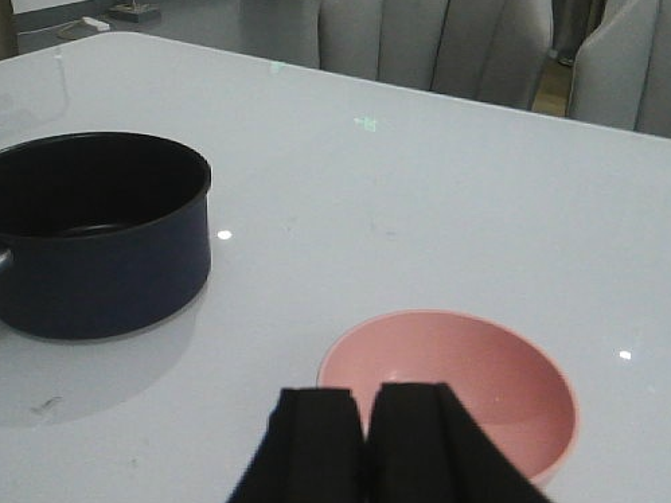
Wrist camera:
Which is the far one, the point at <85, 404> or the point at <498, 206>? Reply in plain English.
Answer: I'd go with the point at <498, 206>.
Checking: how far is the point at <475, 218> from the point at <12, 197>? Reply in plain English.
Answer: Looks like 394 mm.
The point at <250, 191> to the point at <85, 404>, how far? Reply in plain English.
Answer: About 301 mm.
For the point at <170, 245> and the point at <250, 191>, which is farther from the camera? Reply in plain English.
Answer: The farther one is the point at <250, 191>.
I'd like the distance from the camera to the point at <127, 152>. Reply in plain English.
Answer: Maybe 552 mm.
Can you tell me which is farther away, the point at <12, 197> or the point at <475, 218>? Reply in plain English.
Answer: The point at <475, 218>, it's more distant.
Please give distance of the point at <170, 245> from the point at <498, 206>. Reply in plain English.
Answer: 343 mm
